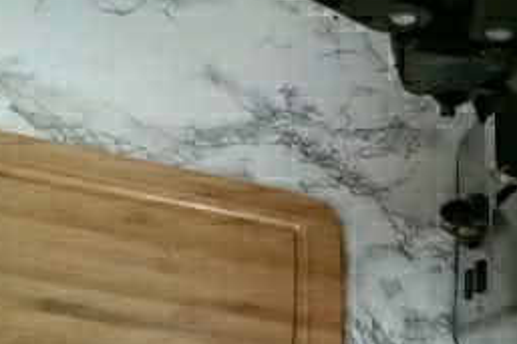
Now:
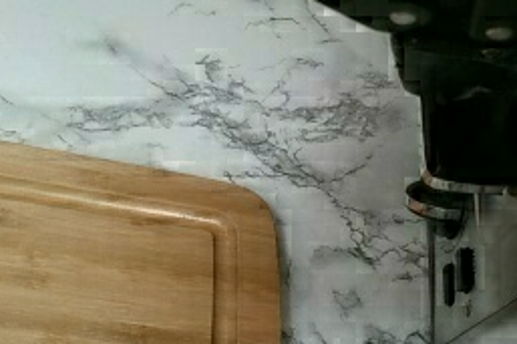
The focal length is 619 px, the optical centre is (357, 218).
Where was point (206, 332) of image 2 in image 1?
[289, 310]
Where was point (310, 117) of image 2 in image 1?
[366, 137]
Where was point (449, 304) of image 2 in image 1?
[468, 299]
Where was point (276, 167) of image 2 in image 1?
[339, 179]
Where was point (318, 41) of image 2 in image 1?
[374, 70]
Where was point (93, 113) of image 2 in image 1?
[202, 133]
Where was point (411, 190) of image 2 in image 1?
[443, 210]
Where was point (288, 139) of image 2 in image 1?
[348, 155]
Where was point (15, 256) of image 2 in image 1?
[155, 249]
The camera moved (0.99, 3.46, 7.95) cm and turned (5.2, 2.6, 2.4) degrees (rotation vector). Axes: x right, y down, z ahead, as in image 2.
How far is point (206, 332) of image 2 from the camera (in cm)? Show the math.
Same point in image 1: (289, 310)
Lens distortion: small
With the camera's turn undone = (289, 310) rotated by (-5.2, -2.6, -2.4) degrees = (264, 373)
Disparity in x = 264 - 206 = 58 px
Pixels from centre = 264 - 357 = -93 px
Depth = (focal length * move right - pixels from centre * move ahead) / disparity = (619 * 0.99 - (-93) * 7.95) / 58 = (612.81 - (-739.35)) / 58 = 1352.16 / 58 = 23.3 cm
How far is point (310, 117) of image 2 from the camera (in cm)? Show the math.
Same point in image 1: (366, 137)
Lens distortion: small
With the camera's turn undone = (366, 137) rotated by (-5.2, -2.6, -2.4) degrees = (336, 194)
Disparity in y = 194 - 117 = 77 px
Pixels from centre = 194 - 218 = -24 px
Depth = (focal length * move down - pixels from centre * move ahead) / disparity = (619 * 3.46 - (-24) * 7.95) / 77 = (2141.74 - (-190.8)) / 77 = 2332.54 / 77 = 30.3 cm
